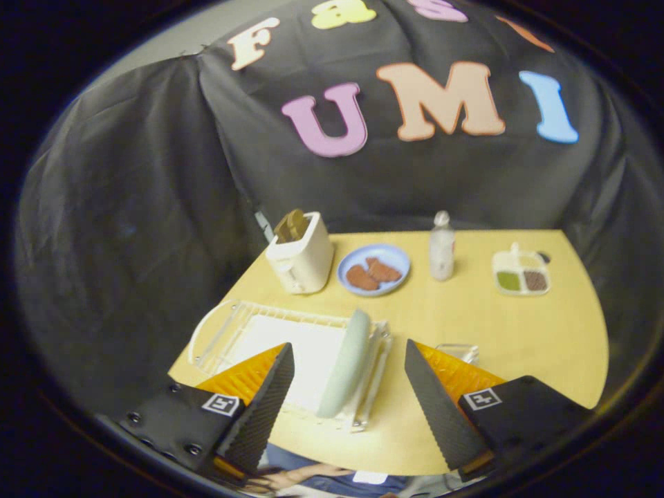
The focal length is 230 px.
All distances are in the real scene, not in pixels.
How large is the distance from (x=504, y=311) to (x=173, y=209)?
108.3cm

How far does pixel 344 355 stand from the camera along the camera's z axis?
0.701 feet

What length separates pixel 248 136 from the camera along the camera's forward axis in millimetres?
791

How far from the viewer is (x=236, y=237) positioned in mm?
981

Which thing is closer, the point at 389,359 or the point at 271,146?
the point at 389,359

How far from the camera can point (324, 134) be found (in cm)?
72.9

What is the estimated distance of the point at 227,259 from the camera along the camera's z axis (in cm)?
93.0

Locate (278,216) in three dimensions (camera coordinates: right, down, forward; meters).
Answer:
(-0.264, -0.185, 1.079)

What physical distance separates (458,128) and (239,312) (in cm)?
96.8

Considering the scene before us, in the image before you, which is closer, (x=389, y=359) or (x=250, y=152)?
(x=389, y=359)

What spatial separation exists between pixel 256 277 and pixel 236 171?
573 millimetres

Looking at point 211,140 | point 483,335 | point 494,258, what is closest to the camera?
point 483,335

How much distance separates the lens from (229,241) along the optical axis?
0.943m

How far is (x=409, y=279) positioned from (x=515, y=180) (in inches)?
21.90

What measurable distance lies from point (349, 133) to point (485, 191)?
539 millimetres

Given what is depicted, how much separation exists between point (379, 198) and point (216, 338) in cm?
81.0

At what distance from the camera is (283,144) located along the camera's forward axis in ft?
2.605

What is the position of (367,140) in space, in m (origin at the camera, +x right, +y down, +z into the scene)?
(0.115, -0.439, 0.701)

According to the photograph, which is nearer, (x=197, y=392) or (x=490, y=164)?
(x=197, y=392)

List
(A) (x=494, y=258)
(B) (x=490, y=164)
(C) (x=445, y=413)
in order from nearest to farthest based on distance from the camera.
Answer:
(C) (x=445, y=413) < (A) (x=494, y=258) < (B) (x=490, y=164)

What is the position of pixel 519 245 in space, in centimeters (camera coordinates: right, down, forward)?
(58.5, -2.2, 53.5)

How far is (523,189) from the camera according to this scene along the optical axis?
0.547m

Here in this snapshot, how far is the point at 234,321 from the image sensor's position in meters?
0.604
